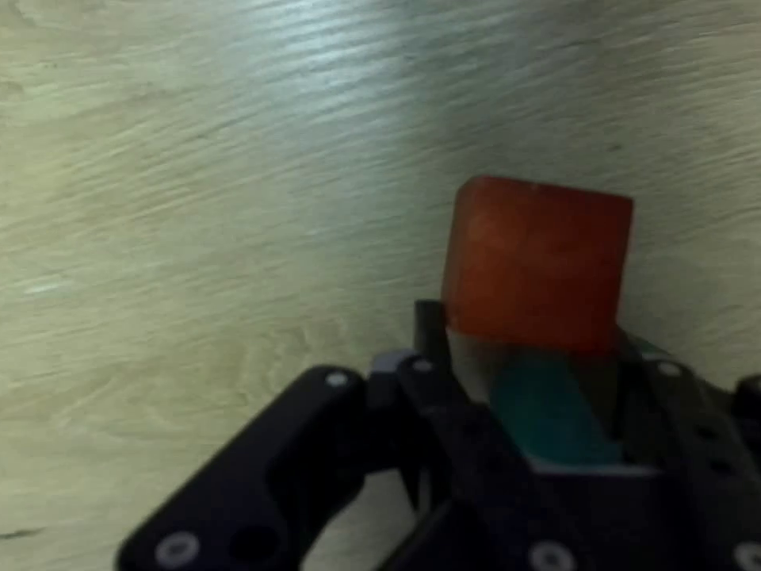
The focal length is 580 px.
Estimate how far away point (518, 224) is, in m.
0.152
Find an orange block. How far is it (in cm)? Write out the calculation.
Position in the image: (537, 247)
Endpoints: (524, 345), (548, 185)
Size in the image = sqrt((548 - 524)**2 + (345 - 185)**2) = 162 px
Real size ~ 4.2 cm
Distance = focal length * real size / size in the image = 580 * 4.2 / 162 = 15.0 cm
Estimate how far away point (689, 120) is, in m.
0.236
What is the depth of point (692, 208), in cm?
24.0
